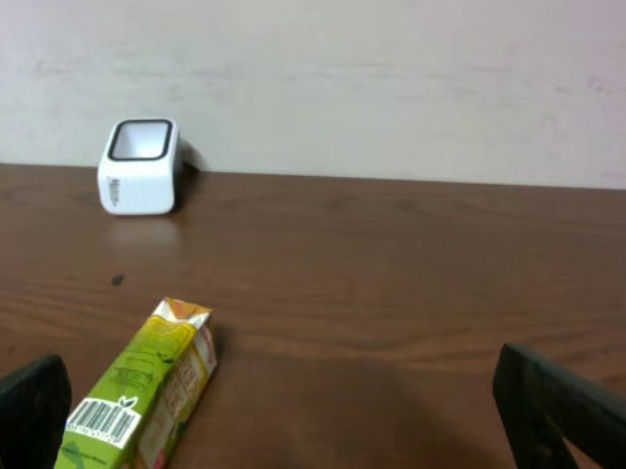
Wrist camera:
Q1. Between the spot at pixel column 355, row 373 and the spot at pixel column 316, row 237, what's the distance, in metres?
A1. Straight line: 0.188 m.

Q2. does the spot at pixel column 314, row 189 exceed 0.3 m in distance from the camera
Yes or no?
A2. yes

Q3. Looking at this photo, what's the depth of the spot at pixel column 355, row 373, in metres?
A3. Around 0.312 m.

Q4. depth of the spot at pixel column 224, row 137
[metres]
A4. It's roughly 0.594 m from the lens.

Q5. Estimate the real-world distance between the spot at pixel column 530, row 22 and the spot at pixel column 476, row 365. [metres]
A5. It's about 0.409 m.

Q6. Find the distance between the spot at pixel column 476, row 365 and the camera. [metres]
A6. Maybe 0.325 m.

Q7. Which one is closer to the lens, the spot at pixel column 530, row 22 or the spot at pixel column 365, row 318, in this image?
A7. The spot at pixel column 365, row 318.

